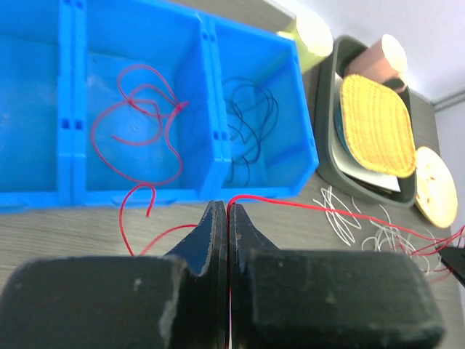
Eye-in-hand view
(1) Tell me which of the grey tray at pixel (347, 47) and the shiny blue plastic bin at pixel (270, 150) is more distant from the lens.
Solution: The grey tray
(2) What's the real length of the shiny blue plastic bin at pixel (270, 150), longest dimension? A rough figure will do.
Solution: ~24 cm
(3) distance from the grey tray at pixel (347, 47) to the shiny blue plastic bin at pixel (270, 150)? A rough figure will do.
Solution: ~34 cm
